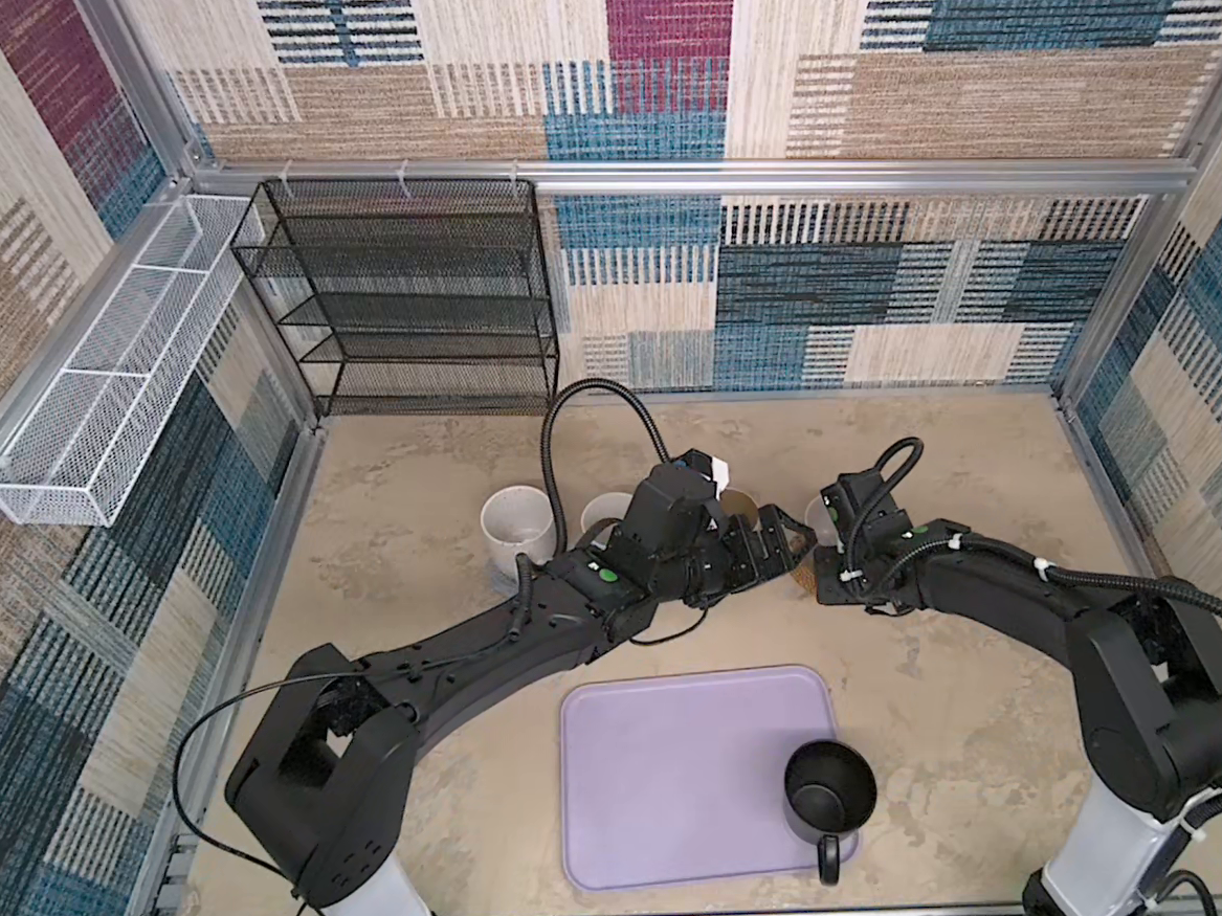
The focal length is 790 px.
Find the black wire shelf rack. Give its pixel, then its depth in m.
(387, 296), 1.115 m
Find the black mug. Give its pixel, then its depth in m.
(830, 787), 0.838 m
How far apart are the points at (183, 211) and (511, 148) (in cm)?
38.1
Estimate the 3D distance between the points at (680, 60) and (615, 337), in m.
0.414
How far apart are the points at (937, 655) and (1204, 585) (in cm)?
34.5
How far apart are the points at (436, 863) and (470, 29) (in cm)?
87.1
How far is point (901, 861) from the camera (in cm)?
81.8
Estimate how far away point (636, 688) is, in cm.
93.7
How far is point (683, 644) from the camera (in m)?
0.740
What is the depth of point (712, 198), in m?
1.012
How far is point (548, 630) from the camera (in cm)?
56.8
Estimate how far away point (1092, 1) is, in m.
0.829
